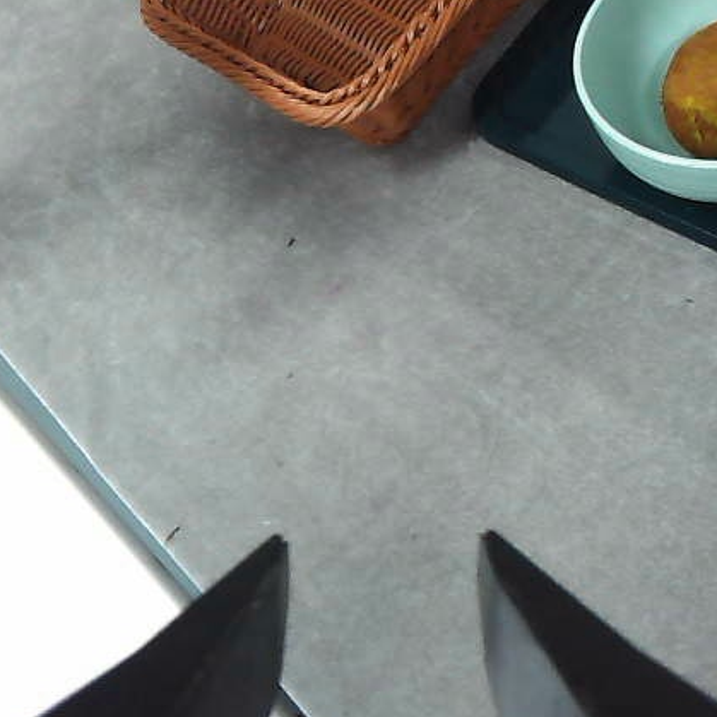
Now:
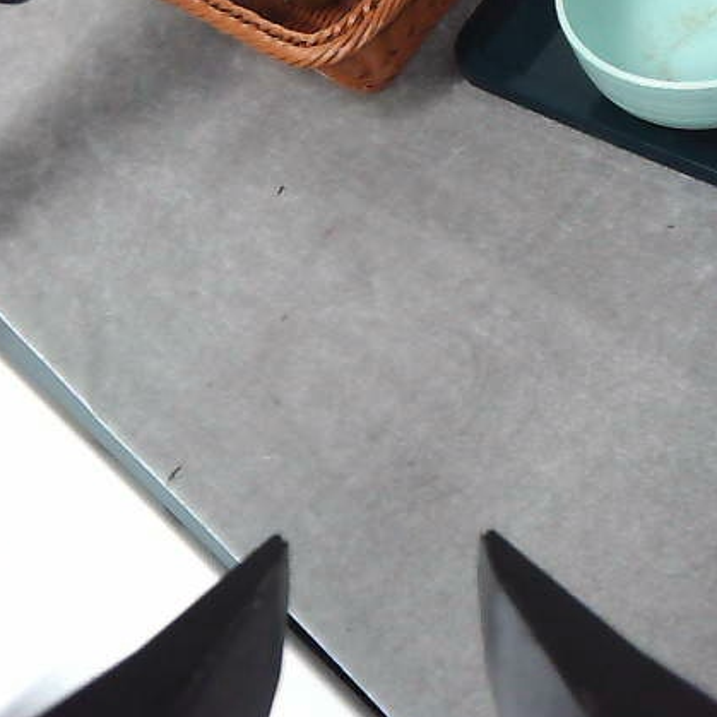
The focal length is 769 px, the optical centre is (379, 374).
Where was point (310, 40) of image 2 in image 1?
[324, 98]
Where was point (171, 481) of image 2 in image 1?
[170, 542]
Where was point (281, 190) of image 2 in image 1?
[292, 243]
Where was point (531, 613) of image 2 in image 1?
on the gripper
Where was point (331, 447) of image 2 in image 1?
[333, 515]
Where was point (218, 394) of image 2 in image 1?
[220, 453]
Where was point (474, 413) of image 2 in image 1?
[481, 487]
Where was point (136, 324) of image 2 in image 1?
[140, 375]
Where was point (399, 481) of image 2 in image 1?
[402, 556]
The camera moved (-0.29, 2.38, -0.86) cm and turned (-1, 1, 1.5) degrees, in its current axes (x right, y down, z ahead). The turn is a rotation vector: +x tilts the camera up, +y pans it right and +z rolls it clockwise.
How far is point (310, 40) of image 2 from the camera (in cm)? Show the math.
Match in image 1: (324, 98)
Lens distortion: small
Corrected for the turn = (324, 98) rotated by (1, -1, -1.5) degrees = (303, 84)
Parallax in y = 84 - 40 = 44 px
Pixels from centre = 84 - 374 = -290 px
Depth = (focal length * move down - pixels from centre * move ahead) / parallax = (769 * 2.38 - (-290) * (-0.86)) / 44 = (1830.22 - 249.4) / 44 = 1580.82 / 44 = 35.9 cm
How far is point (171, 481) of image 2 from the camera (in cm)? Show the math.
Match in image 1: (170, 542)
Lens distortion: small
Corrected for the turn = (170, 542) rotated by (1, -1, -1.5) degrees = (161, 534)
Parallax in y = 534 - 481 = 53 px
Pixels from centre = 534 - 374 = 160 px
Depth = (focal length * move down - pixels from centre * move ahead) / parallax = (769 * 2.38 - 160 * (-0.86)) / 53 = (1830.22 - (-137.6)) / 53 = 1967.82 / 53 = 37.1 cm
